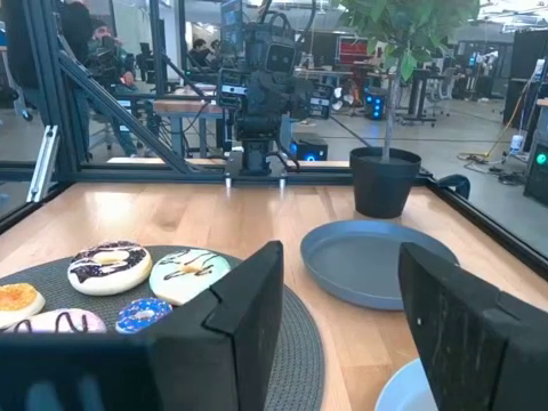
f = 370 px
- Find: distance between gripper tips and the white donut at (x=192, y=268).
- 31.1 cm
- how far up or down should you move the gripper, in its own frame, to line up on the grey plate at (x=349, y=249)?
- Down 17.6 cm
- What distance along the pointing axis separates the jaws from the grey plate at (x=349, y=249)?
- 35.2 cm
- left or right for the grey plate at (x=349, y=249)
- Right
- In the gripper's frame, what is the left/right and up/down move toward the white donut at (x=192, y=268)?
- Left 12.9 cm, down 14.3 cm
